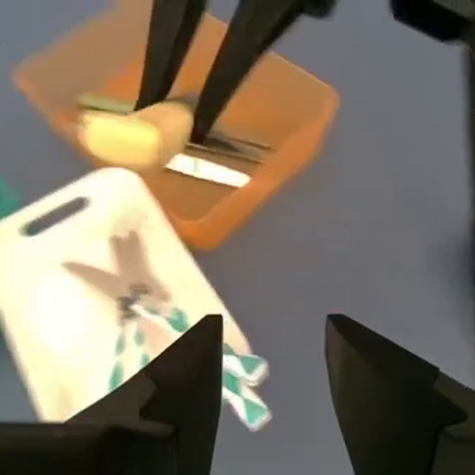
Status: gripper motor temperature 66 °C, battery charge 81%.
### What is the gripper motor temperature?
The gripper motor temperature is 66 °C.

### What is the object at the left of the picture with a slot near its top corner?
It looks like a white cutting board with a handle slot.

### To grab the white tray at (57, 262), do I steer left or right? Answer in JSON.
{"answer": "left"}

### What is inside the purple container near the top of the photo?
The container is orange, not purple, and it has a few thin items in it.

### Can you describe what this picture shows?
Black gripper fingers are seen above a blue-grey surface with a pale board, a container and a few other items on it.

